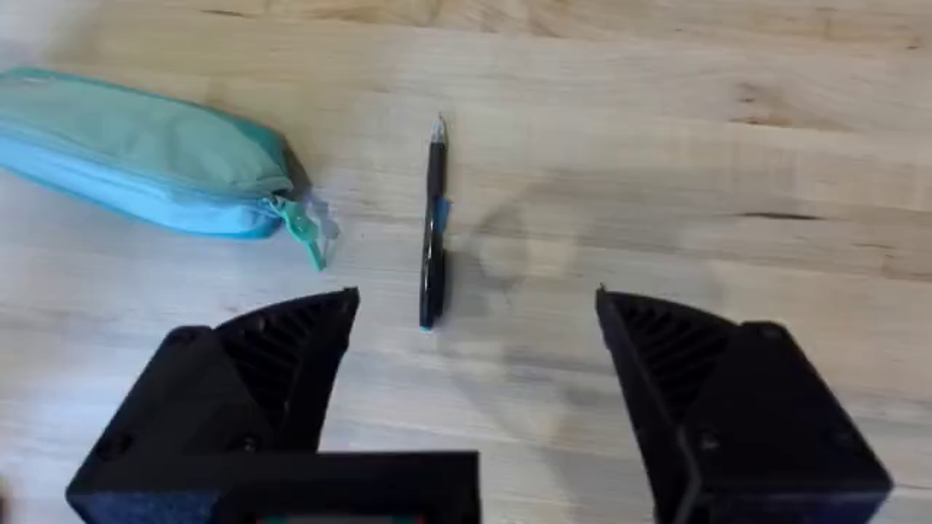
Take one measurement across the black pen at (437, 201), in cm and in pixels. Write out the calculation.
Real size ≈ 14.6 cm
Edges: (430, 328), (442, 117)
Apparent size = √((442 − 430)² + (328 − 117)²) = 211 px
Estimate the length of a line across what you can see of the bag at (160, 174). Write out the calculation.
Real size ≈ 7.7 cm
Edges: (148, 220), (180, 101)
Apparent size = √((180 − 148)² + (220 − 101)²) = 123 px
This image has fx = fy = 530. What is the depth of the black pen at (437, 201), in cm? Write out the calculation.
Depth = focal length × real size ÷ apparent size = 530 × 14.6 ÷ 211 = 36.7 cm
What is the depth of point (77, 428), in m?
0.408
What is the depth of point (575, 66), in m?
0.359
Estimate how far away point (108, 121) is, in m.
0.300
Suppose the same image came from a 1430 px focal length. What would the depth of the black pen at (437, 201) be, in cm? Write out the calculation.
Depth = focal length × real size ÷ apparent size = 1430 × 14.6 ÷ 211 = 98.9 cm
